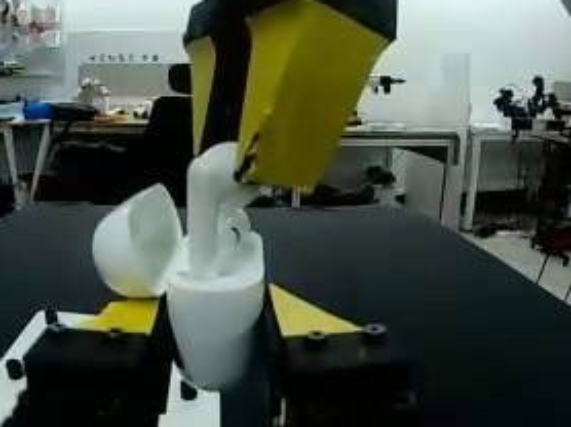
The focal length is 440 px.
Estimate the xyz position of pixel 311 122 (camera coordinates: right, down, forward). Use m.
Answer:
(0.005, -0.018, 0.086)

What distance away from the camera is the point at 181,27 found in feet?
9.356

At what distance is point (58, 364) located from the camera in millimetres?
70

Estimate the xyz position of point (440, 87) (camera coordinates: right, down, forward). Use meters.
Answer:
(1.187, -0.891, 3.014)

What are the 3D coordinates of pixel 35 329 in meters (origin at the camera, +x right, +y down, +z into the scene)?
(-0.196, 0.104, 0.304)

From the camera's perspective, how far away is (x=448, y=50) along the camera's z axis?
3154 mm

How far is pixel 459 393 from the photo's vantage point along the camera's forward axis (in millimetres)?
282

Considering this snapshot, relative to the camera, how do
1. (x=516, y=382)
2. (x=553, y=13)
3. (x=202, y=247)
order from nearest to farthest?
(x=202, y=247) < (x=516, y=382) < (x=553, y=13)

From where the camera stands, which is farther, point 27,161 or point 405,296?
point 27,161

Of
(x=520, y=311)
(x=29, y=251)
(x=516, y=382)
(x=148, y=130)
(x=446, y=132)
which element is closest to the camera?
(x=516, y=382)

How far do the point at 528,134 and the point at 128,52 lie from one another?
292.8 cm

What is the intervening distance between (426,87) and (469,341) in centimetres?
319.6

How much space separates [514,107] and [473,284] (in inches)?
108.96

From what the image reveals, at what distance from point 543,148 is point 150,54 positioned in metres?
3.390

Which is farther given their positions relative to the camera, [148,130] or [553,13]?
[553,13]

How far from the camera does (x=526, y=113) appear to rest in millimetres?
2675

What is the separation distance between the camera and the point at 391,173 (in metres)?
3.133

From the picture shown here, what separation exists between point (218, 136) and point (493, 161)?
150.37 inches

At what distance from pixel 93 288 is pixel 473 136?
9.641 feet

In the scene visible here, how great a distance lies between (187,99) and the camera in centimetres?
204.2

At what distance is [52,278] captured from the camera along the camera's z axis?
0.418 metres

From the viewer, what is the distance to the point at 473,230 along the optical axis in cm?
301.4

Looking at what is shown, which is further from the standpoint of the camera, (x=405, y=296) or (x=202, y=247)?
(x=405, y=296)
